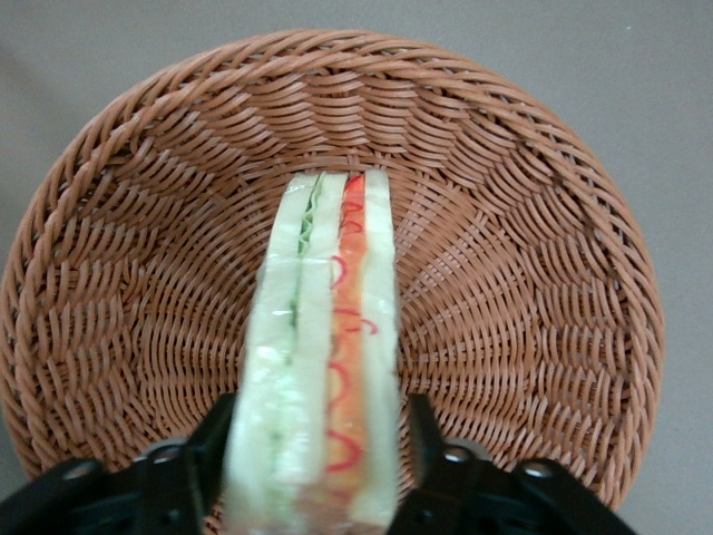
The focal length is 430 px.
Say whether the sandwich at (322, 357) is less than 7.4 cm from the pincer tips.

Yes

